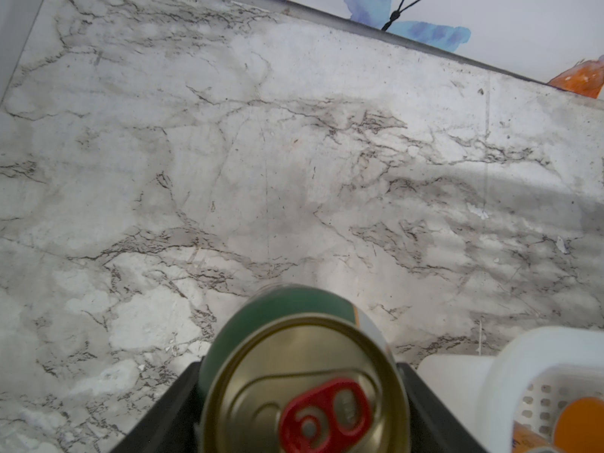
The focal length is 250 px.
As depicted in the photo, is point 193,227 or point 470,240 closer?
point 193,227

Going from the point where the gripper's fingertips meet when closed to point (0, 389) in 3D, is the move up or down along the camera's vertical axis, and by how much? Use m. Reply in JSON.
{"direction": "down", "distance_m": 0.043}

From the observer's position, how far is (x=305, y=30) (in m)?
0.219

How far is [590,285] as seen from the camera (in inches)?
8.90

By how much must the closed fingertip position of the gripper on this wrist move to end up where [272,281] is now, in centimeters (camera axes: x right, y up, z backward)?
(-2.0, 1.4, -9.2)

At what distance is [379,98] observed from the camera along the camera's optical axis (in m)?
0.220

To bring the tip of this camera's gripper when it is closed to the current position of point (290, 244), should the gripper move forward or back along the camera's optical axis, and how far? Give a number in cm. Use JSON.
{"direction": "forward", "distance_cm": 9.8}

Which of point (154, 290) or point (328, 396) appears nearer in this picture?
point (328, 396)

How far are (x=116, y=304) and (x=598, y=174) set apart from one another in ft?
1.379

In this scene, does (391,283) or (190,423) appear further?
(391,283)

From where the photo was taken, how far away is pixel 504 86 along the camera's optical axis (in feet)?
0.792

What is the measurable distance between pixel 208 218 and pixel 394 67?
199 mm

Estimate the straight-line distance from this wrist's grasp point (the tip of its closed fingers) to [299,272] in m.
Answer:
0.098

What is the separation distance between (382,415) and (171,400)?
5.7cm

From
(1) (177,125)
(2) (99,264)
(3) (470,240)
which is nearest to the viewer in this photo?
(2) (99,264)

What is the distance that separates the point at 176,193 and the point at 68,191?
0.072 meters

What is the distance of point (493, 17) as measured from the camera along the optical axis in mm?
220

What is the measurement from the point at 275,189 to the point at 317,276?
70mm

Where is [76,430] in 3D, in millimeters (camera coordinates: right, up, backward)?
(-144, -121, -156)

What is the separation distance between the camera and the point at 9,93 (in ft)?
0.584

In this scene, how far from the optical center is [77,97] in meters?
0.184

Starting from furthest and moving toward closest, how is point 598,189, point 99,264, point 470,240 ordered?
point 598,189, point 470,240, point 99,264

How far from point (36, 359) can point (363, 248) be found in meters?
0.233

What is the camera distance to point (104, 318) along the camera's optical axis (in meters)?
0.167

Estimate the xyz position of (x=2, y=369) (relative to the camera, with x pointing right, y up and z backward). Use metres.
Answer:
(-0.190, -0.084, -0.154)

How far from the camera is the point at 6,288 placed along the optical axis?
0.161 meters

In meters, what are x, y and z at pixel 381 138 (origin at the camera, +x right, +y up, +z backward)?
(0.066, 0.069, -0.215)
